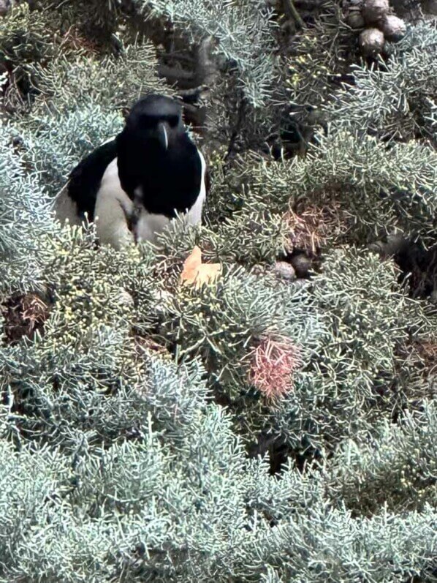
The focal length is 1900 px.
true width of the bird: 0.4 ft
